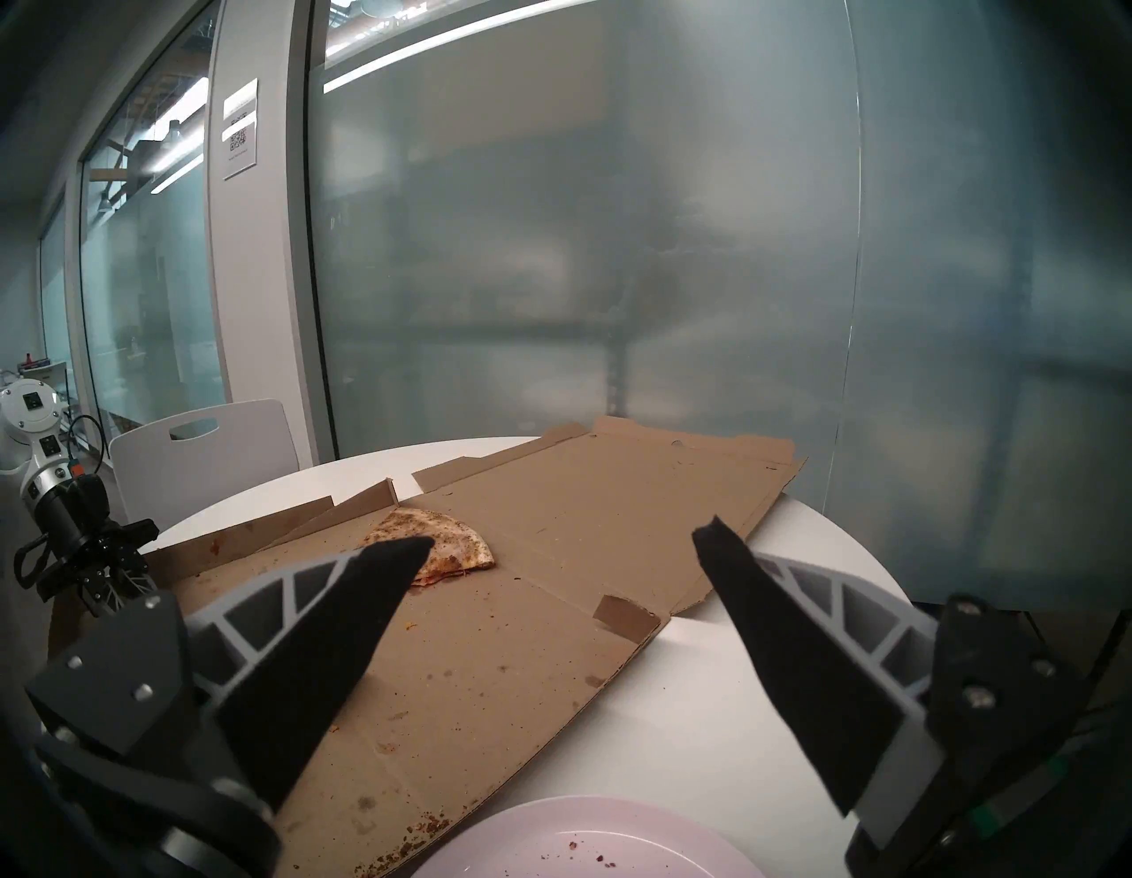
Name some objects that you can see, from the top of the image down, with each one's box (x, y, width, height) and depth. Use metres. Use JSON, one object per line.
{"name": "white paper sign", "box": [221, 78, 37, 101], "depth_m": 1.136}
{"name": "white plastic chair", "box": [110, 399, 188, 132], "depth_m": 0.883}
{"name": "cardboard pizza box", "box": [148, 417, 656, 461], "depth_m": 0.501}
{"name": "pizza slice", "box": [359, 507, 136, 79], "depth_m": 0.438}

